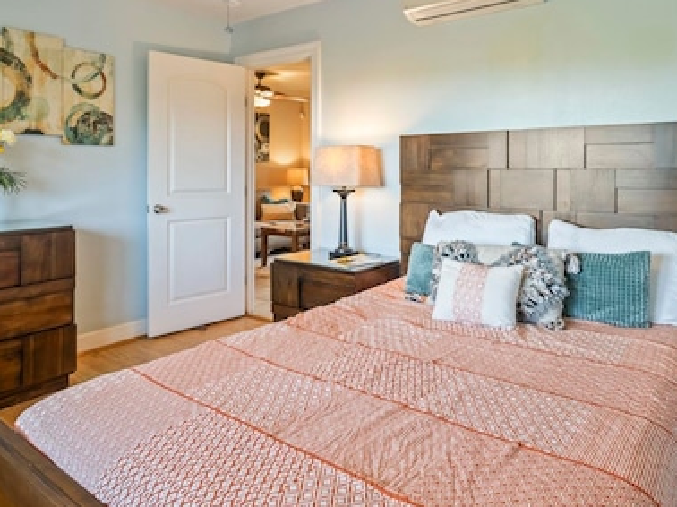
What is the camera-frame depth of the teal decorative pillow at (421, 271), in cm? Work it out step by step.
Edges: (424, 242), (416, 301)
Actual span across the view: about 28.5 cm
Span in the image = sqrt((424 - 416)^2 + (301 - 242)^2) = 60 px
Focal length: about 510 px
Depth = focal length * actual span / span in the image = 510 * 28.5 / 60 = 242.2 cm
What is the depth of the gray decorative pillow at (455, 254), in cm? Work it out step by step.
Edges: (429, 289), (477, 249)
Actual span across the view: about 28.7 cm
Span in the image = sqrt((477 - 429)^2 + (289 - 249)^2) = 62 px
Depth = focal length * actual span / span in the image = 510 * 28.7 / 62 = 236.1 cm
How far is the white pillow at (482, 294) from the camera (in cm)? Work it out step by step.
Edges: (436, 288), (517, 298)
Actual span across the view: about 33.0 cm
Span in the image = sqrt((517 - 436)^2 + (298 - 288)^2) = 82 px
Depth = focal length * actual span / span in the image = 510 * 33.0 / 82 = 205.2 cm
